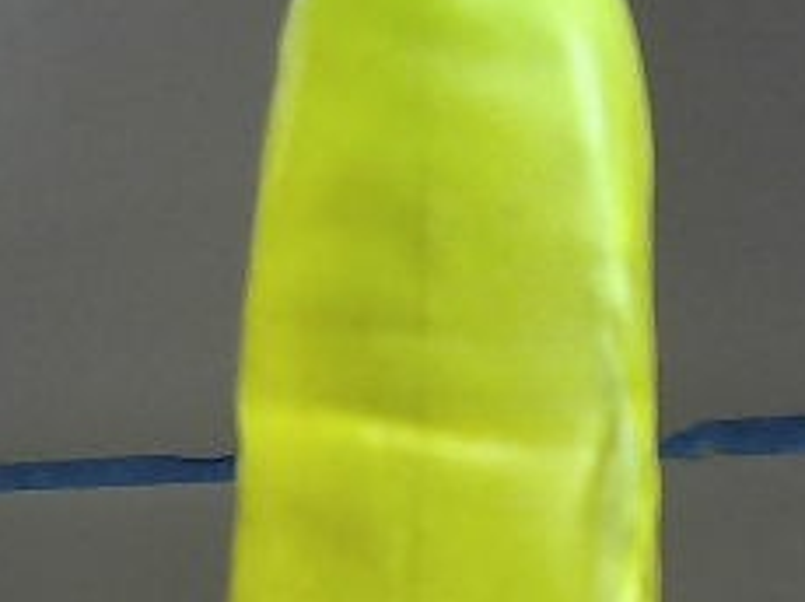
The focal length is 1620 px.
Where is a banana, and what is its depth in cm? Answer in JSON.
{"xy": [446, 540], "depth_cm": 11.4}
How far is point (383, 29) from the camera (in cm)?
12.1
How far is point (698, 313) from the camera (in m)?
0.435
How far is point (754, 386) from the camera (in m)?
0.424
